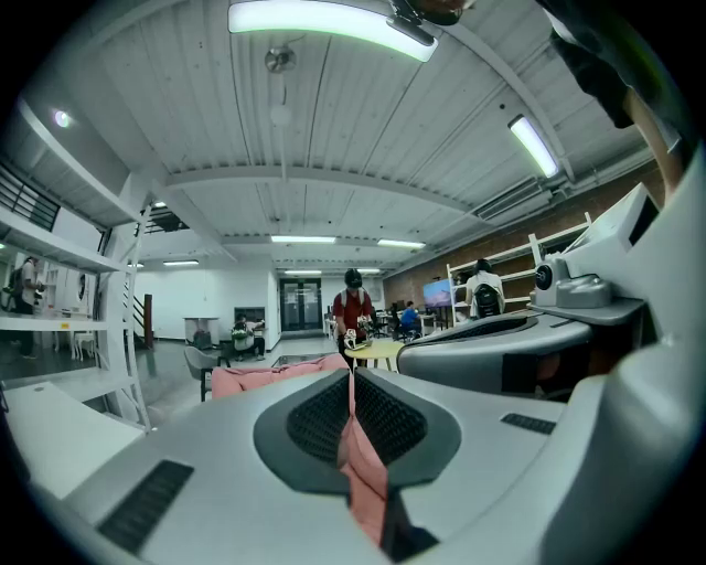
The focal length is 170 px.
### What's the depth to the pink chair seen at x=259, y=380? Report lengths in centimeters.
roughly 62.7 cm

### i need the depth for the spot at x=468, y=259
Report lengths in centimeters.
roughly 381.9 cm

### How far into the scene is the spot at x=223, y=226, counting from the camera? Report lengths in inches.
roughly 113.5 in

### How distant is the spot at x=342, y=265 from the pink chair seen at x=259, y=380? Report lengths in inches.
roughly 181.9 in

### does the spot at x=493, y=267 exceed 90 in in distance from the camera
yep

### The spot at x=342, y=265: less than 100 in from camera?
nope

